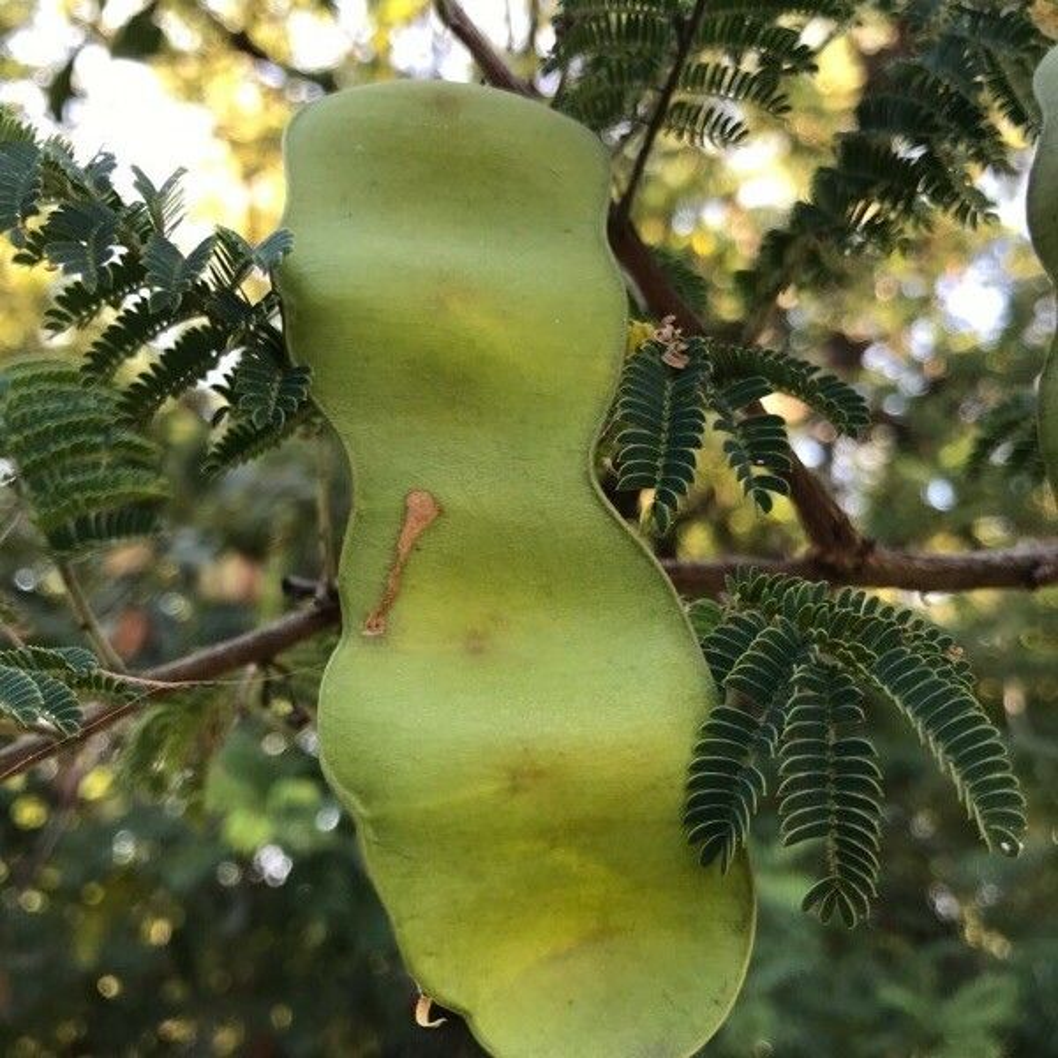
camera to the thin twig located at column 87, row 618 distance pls 0.501 metres
